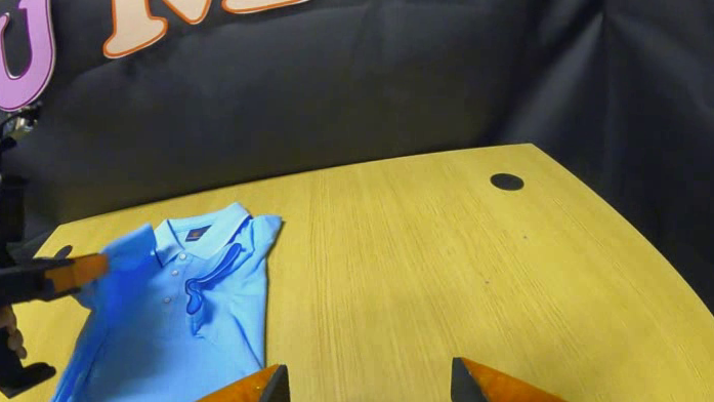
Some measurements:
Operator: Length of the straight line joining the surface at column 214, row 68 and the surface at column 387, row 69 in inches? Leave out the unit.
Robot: 10.8
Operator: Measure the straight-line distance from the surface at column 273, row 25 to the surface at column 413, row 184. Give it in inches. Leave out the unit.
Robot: 14.2
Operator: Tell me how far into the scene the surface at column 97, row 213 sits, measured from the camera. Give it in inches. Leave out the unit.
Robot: 22.1
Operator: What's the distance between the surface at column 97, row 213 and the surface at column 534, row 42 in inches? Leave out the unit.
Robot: 38.3
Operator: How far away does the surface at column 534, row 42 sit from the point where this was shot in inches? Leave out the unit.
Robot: 18.9
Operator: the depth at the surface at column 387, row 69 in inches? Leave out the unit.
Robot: 19.3
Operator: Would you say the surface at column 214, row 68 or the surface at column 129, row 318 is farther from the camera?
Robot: surface at column 214, row 68
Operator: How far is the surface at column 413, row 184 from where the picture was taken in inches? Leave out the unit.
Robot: 20.0
